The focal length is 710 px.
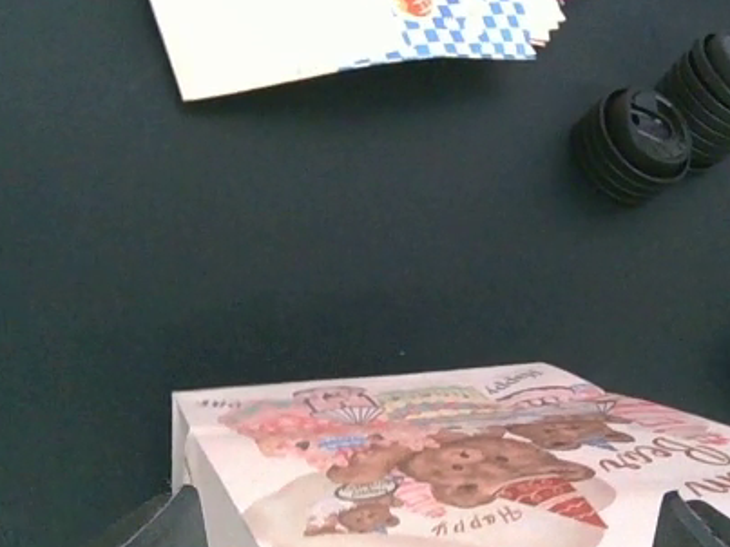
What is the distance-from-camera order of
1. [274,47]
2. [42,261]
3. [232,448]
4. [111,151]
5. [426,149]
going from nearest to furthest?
[232,448], [42,261], [111,151], [274,47], [426,149]

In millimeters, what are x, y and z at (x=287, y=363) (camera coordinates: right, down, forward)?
(-44, 52, 414)

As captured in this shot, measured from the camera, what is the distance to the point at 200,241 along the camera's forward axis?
0.425 metres

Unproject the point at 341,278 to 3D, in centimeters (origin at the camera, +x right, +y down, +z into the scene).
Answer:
(-1.4, 0.3, 44.8)

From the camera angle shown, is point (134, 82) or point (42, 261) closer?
point (42, 261)

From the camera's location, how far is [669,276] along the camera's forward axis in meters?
0.550

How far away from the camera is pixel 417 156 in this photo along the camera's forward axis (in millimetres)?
507

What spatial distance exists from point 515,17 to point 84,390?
0.405 metres

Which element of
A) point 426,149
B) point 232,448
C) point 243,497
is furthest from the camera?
point 426,149

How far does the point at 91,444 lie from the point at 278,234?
0.159 meters

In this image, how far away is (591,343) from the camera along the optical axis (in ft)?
1.629

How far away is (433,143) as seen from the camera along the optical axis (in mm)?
518

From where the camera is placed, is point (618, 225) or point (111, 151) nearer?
point (111, 151)

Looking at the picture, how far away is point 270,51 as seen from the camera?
1.521ft

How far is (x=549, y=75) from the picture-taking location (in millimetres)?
592

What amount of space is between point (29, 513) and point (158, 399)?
7.8 cm

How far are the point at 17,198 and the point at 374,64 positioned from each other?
232mm

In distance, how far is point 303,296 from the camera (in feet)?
1.424

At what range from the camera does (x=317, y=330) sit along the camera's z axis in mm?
429

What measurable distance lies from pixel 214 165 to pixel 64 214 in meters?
0.091

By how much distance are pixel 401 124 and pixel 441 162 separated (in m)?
0.039

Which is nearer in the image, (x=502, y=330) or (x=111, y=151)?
(x=111, y=151)

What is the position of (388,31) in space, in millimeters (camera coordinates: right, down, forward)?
(17, -163, 484)
